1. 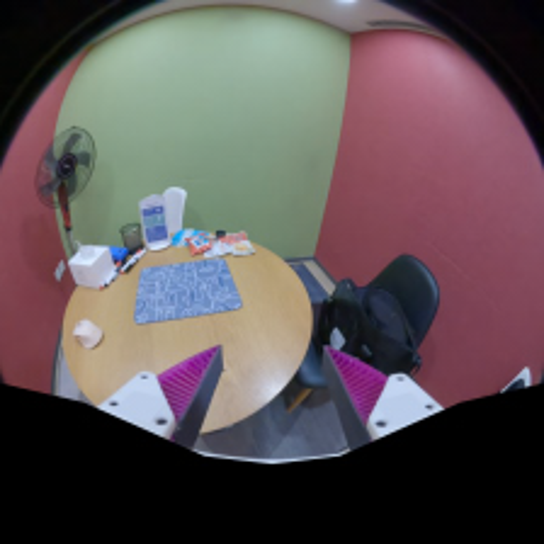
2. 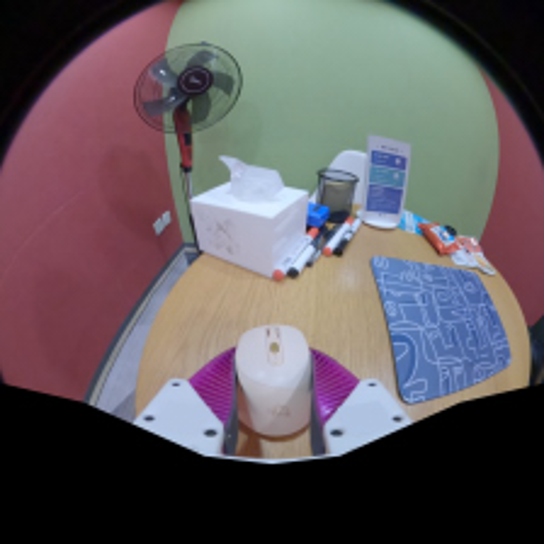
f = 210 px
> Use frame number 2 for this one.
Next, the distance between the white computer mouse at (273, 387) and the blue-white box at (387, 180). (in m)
0.430 m
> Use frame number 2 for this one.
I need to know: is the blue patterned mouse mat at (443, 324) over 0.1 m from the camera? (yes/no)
Yes
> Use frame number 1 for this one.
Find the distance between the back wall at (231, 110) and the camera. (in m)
1.116 m
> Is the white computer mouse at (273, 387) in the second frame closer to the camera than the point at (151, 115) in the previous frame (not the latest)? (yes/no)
Yes
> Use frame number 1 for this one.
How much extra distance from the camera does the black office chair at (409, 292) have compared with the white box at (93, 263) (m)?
0.289 m
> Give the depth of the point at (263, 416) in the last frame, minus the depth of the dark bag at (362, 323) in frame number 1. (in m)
-0.463 m
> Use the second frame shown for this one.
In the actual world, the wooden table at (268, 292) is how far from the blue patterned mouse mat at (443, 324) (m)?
0.257 m
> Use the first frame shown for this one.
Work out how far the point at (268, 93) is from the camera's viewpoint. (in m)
1.104 m
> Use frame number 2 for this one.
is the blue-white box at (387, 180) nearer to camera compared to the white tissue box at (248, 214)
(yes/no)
No
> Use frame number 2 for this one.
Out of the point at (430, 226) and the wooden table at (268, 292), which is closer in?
The wooden table at (268, 292)
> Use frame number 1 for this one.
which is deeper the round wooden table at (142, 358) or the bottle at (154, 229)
The bottle
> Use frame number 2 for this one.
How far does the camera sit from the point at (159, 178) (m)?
1.110 m
